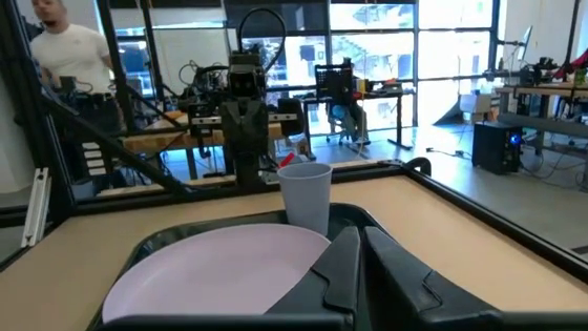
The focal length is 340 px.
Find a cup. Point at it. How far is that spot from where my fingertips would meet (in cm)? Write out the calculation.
Where the fingertips would meet: pixel (367, 246), depth ≈ 10.9 cm
Cup: pixel (306, 198), depth ≈ 48.6 cm
Forward = object depth - fingertip depth = 48.6 - 10.9 = 37.7 cm
Right of the fingertips ≈ -5.1 cm
Down from the fingertips ≈ -0.5 cm
Total distance = √(forward² + right² + down²) = √(37.7² + (-5.1)² + (-0.5)²) = 38.0 cm
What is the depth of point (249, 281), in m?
0.414
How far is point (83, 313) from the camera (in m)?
0.383
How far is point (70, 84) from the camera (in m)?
1.649
